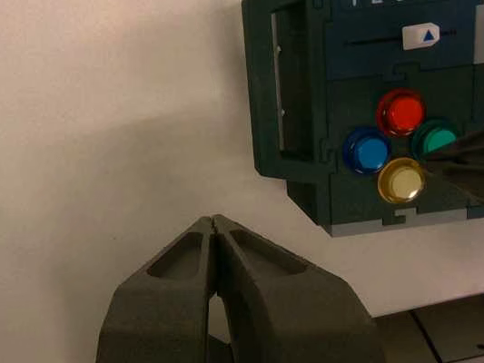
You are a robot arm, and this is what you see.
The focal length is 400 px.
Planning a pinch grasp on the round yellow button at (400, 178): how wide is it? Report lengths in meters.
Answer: About 0.031 meters.
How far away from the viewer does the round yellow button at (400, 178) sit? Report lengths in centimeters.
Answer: About 26.5 centimeters.
